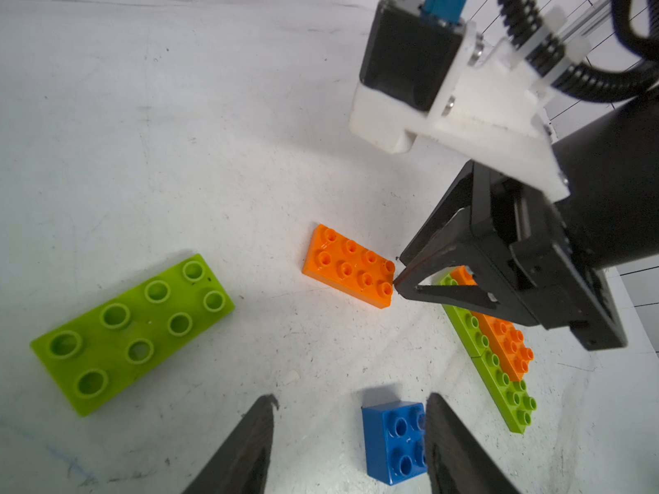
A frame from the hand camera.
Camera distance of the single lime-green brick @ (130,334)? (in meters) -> 0.112 m
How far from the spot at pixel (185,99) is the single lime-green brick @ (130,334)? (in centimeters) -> 13.0 cm
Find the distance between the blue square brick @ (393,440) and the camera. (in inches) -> 5.7 in
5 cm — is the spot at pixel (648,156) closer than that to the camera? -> nope
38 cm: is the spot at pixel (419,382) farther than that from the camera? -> nope
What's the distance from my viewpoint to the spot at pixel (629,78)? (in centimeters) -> 9.5 cm
